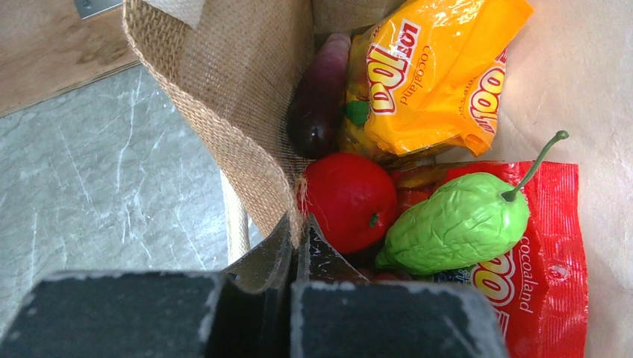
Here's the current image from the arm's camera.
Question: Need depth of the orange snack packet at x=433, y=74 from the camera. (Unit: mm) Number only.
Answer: 208

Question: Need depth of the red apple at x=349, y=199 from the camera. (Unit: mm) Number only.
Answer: 214

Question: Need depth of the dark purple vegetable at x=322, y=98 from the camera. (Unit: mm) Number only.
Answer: 245

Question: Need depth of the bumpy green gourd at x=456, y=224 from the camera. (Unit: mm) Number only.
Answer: 152

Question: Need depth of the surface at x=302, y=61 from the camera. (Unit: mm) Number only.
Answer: 263

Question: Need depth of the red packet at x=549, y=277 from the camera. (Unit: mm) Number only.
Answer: 171

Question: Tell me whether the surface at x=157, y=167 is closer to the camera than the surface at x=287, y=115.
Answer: no

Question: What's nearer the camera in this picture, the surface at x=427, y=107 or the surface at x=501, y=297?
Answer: surface at x=501, y=297

